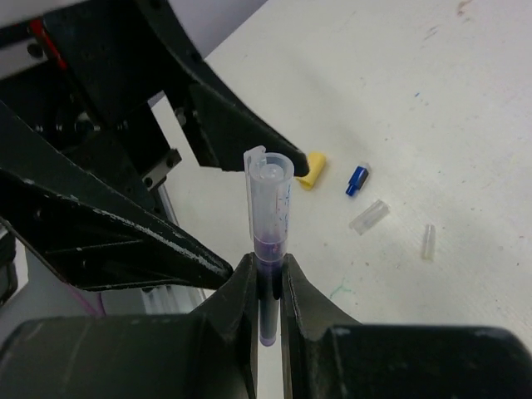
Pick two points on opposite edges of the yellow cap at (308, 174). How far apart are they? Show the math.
Physical size ≈ 4.5 cm
Edge pixels: (302, 187), (319, 153)
Apparent size = sqrt((319 - 302)^2 + (187 - 153)^2) = 38 px
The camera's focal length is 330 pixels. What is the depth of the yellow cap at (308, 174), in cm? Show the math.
Depth = focal length * physical size / apparent size = 330 * 4.5 / 38 = 39.1 cm
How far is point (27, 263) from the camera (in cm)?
61.4
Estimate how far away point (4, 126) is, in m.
0.103
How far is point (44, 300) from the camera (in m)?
0.552
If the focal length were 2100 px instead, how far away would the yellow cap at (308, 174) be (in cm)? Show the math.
Depth = focal length * physical size / apparent size = 2100 * 4.5 / 38 = 248.7 cm
